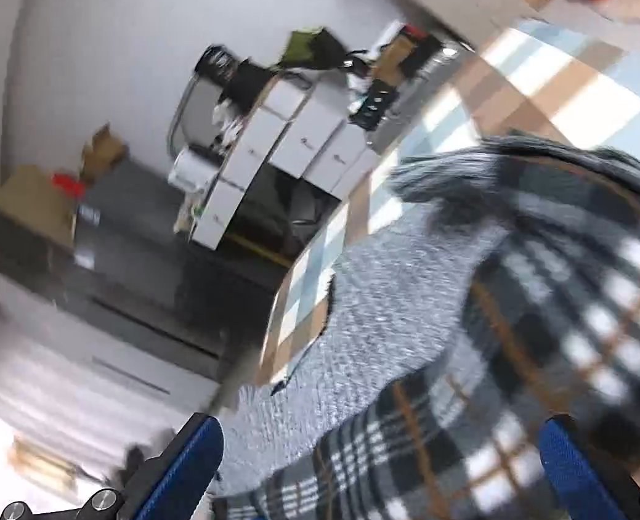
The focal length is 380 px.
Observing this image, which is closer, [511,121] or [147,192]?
[511,121]

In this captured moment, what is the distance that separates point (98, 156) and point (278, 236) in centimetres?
118.3

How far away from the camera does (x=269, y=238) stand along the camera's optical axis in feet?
6.767

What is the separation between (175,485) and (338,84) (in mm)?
1631

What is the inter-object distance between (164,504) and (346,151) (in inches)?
58.08

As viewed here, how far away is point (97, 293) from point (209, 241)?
1095 mm

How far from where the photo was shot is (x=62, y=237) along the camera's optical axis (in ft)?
6.431

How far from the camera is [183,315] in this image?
7.297 ft

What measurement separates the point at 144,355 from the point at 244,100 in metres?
2.064

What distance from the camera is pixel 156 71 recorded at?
5.477 ft

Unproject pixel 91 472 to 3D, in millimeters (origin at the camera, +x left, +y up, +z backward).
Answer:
(1929, -1578, -2293)

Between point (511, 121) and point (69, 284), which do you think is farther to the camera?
point (69, 284)

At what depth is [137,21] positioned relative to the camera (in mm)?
1479

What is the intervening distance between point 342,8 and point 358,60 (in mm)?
327

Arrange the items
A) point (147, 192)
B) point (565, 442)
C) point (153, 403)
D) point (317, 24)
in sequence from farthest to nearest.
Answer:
point (153, 403)
point (147, 192)
point (317, 24)
point (565, 442)

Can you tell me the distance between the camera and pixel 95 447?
2.403 meters

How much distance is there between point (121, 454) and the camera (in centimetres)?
246.1

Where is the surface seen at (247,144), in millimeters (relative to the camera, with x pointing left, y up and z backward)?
(303, 471, -1490)

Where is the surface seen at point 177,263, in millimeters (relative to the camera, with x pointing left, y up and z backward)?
(766, -3, -1935)

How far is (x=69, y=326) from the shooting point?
247.0cm

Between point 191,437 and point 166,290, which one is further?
point 166,290

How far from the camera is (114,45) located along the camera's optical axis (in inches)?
61.56

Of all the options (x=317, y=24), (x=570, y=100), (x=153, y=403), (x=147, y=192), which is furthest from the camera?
(x=153, y=403)
